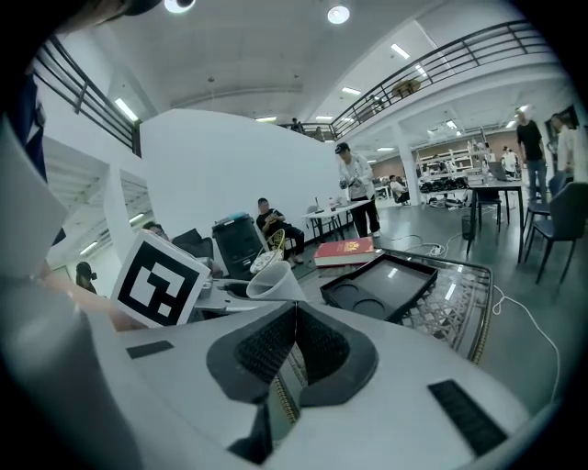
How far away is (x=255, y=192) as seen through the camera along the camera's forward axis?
7.939 ft

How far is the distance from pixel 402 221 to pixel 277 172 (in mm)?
2746

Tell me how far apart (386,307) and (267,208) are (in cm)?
231.5

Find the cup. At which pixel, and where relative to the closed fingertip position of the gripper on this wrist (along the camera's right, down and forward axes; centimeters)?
(267,280), offset (-3.6, 1.8, 10.2)

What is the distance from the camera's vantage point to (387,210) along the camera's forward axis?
11.548ft

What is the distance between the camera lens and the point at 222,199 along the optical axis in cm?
217.5

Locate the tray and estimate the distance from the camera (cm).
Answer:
(395, 285), 35.3 cm

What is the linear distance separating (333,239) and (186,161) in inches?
123.41

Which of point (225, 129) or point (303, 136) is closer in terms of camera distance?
point (225, 129)

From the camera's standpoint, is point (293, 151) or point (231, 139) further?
point (293, 151)

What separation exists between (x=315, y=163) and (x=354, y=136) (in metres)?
2.422

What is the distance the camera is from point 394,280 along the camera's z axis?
0.375m

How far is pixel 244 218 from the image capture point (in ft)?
5.687

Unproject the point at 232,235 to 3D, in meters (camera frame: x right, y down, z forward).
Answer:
(-0.797, 0.009, 1.685)

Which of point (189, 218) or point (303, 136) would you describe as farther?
point (303, 136)

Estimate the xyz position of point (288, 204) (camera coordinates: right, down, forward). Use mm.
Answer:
(-129, -606, 2713)

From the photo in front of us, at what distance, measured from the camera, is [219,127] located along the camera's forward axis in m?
2.028

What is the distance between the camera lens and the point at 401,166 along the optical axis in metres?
4.172

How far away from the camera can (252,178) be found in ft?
7.788
